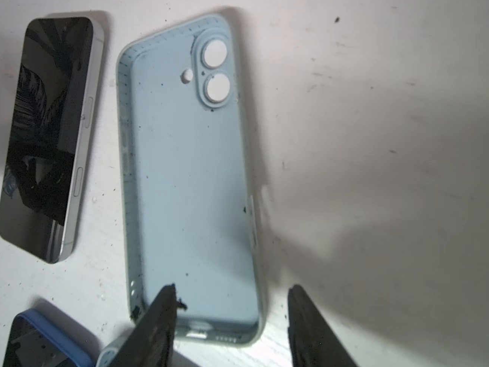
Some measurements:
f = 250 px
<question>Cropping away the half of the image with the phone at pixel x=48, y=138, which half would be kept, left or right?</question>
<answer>right</answer>
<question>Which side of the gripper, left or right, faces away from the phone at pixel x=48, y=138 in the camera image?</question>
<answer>right</answer>
